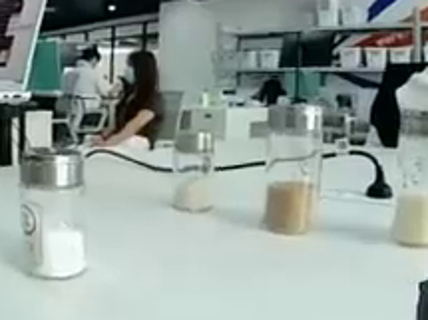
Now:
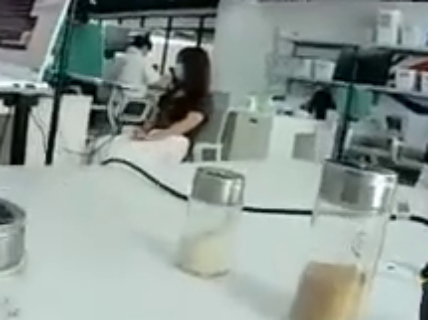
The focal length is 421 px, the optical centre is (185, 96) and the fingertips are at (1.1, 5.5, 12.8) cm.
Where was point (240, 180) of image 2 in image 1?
[212, 133]
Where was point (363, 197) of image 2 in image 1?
[300, 123]
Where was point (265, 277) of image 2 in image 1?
[240, 205]
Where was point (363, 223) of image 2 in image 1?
[304, 145]
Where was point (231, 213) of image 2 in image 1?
[207, 164]
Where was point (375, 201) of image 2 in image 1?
[309, 125]
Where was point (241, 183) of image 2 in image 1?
[211, 140]
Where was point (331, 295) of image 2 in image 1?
[292, 200]
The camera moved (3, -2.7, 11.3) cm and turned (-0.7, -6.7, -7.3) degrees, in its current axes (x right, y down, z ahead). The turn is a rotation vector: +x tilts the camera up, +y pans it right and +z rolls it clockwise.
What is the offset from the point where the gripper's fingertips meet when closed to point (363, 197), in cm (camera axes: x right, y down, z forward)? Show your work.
Match in image 1: (300, 123)
Lens distortion: too large to triangulate
Depth by eye ≈ 24.2 cm
Right of the camera ≈ 11.2 cm
Down from the camera ≈ 6.4 cm
From the fingertips = (right, down, depth) − fingertips = (11.2, 6.4, 24.2) − (1.1, 5.5, 12.8) = (10.1, 0.9, 11.4) cm
Is that point where the fingertips would close? no
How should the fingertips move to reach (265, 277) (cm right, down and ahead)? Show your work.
Match in image 1: (240, 205)
Lens distortion: too large to triangulate
Depth by eye ≈ 34.2 cm
Right of the camera ≈ 7.1 cm
Down from the camera ≈ 16.0 cm
From the fingertips = (right, down, depth) − fingertips = (7.1, 16.0, 34.2) − (1.1, 5.5, 12.8) = (6.0, 10.5, 21.4) cm
Is that point where the fingertips would close? no
